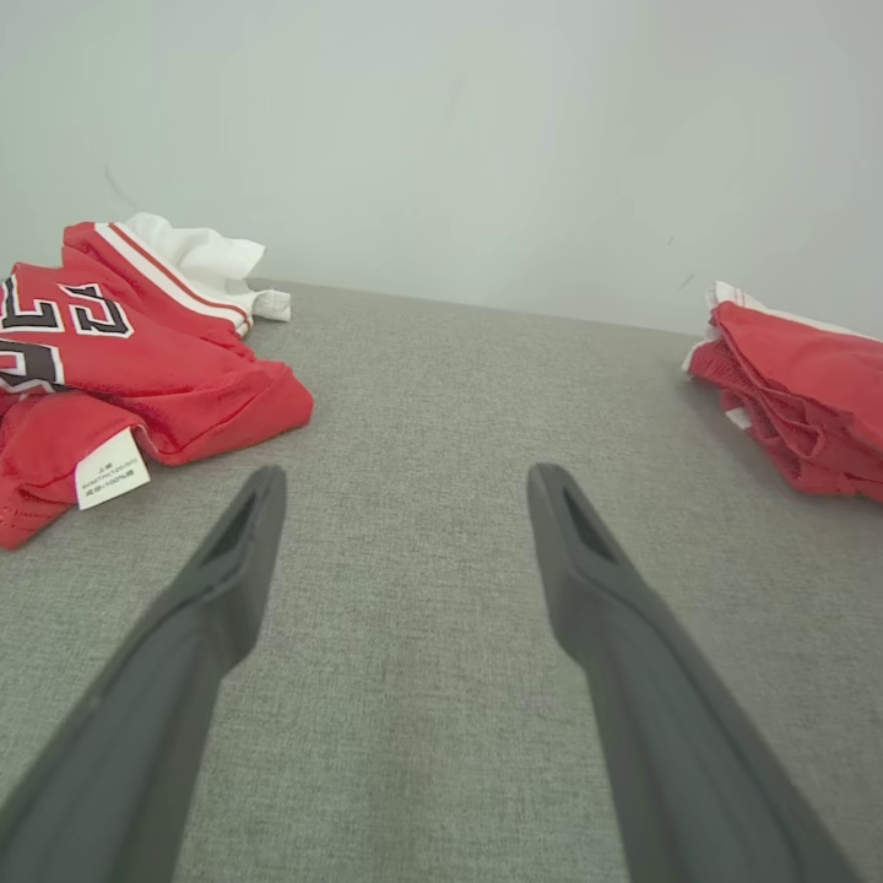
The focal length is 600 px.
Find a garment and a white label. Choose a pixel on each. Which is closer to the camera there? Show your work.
Garment: at (85, 351), depth: about 25.4 cm
White label: at (112, 470), depth: about 22.5 cm
Comparison: 22.5 < 25.4
Answer: white label
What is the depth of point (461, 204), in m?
0.574
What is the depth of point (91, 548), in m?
0.224
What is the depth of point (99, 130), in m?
0.546
